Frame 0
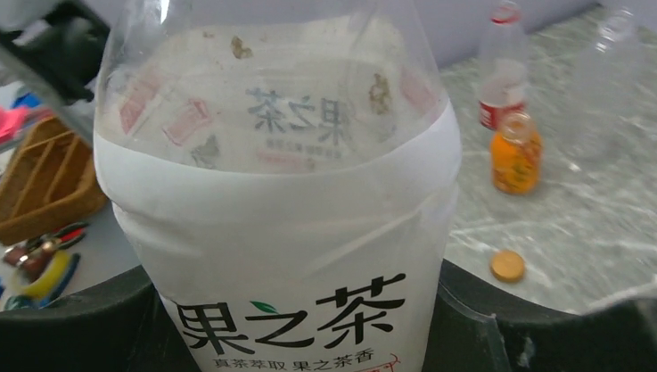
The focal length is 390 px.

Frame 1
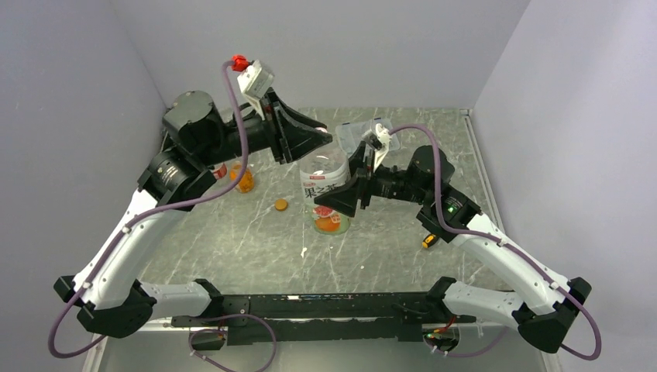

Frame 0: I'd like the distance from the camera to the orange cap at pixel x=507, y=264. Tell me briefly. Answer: Roughly 48.5 cm from the viewpoint.
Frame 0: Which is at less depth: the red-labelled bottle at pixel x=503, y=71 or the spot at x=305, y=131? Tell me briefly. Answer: The spot at x=305, y=131, it seems.
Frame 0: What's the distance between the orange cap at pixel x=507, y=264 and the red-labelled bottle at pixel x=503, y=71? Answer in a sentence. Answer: They're about 24.6 cm apart.
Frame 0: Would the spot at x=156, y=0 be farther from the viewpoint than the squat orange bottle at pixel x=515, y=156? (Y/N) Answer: N
